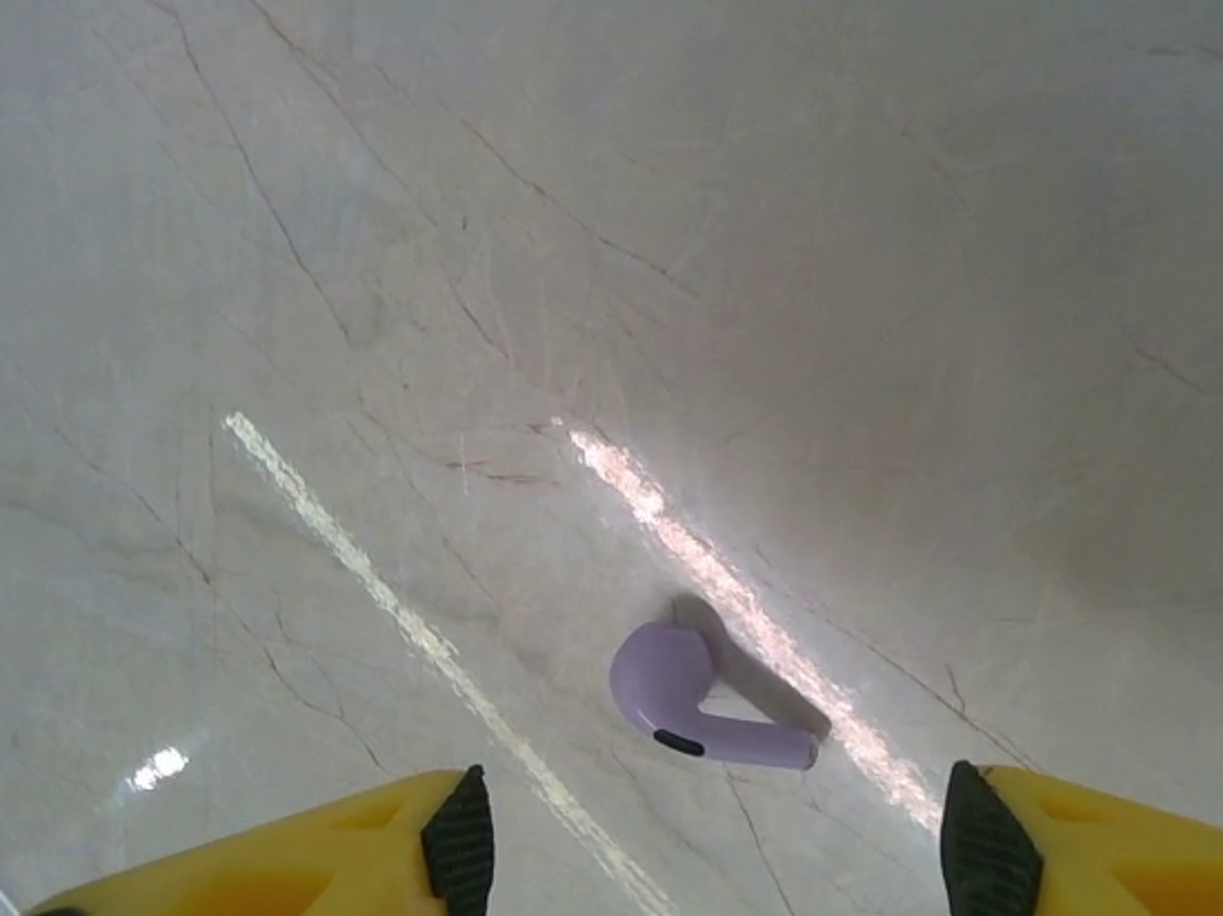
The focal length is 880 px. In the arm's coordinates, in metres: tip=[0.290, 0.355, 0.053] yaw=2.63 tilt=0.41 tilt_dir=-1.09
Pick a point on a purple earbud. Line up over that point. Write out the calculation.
Purple earbud: at (663, 672)
Where the gripper would land: (806, 658)
Error right in the picture: about -0.020 m
Error up in the picture: about -0.002 m
Picture right, in the arm's axes = (cos(yaw), sin(yaw)) = (cos(2.63), sin(2.63)) = (-0.872, 0.490)
Picture up, in the arm's axes = (-sin(yaw), cos(yaw)) = (-0.490, -0.872)
Move = error right * picture right + error up * picture up = -0.020 * (-0.872, 0.490) + (-0.002) * (-0.490, -0.872) = (0.018, -0.008) m
Target = tip + move = (0.290, 0.355) + (0.018, -0.008) = (0.308, 0.347) m
Distance to move = sqrt(0.018^2 + (-0.008)^2) = 0.01970 m
Already lined up (within 0.02 m)? 0.01970 < 0.02, so yes
